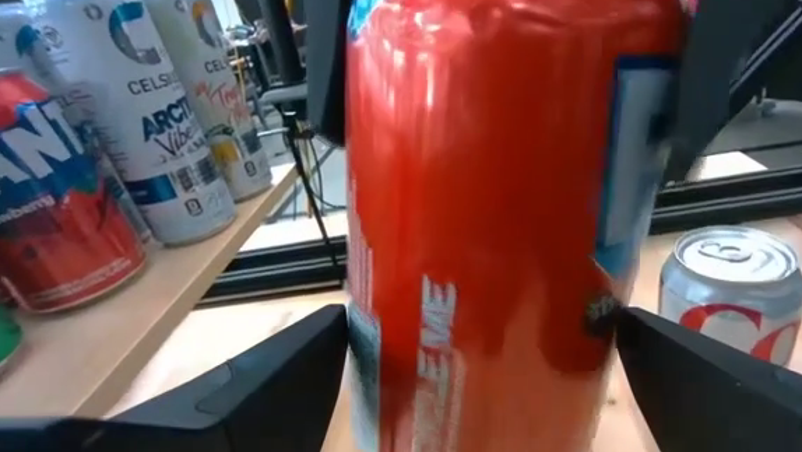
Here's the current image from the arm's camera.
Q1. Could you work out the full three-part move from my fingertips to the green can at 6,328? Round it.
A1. To get to the green can at 6,328: 21cm left, 5cm down and 9cm forward.

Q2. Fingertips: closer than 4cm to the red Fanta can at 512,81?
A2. no

